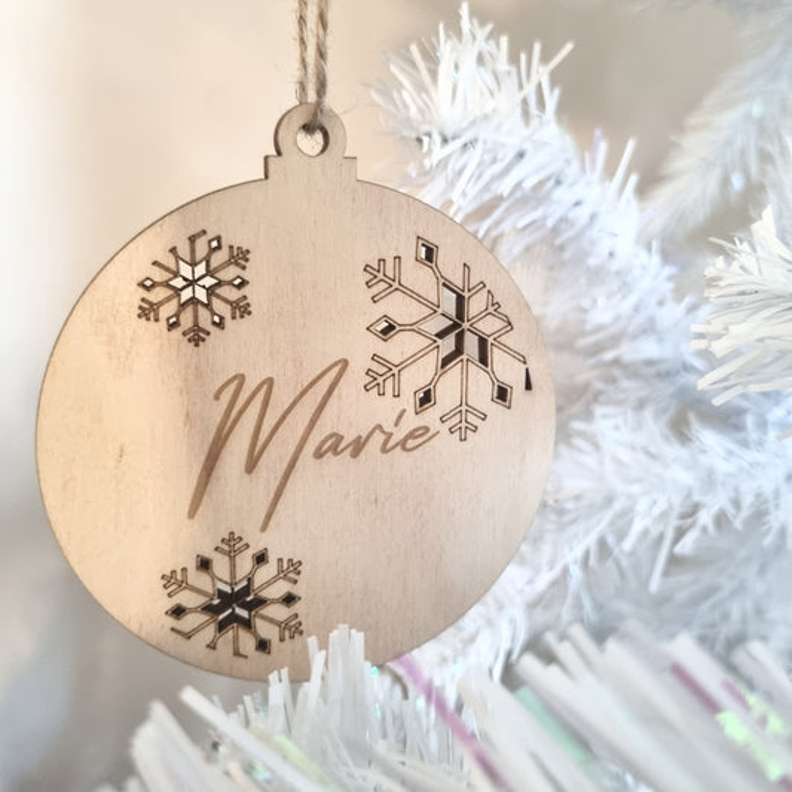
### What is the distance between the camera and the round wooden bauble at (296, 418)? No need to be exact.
~20 centimeters

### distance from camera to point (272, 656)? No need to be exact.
~21 centimeters

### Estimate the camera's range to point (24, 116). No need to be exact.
~25 centimeters

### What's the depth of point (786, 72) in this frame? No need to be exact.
~24 centimeters

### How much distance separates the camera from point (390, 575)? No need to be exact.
~21 centimeters

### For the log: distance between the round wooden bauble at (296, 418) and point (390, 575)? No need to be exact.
~3 centimeters

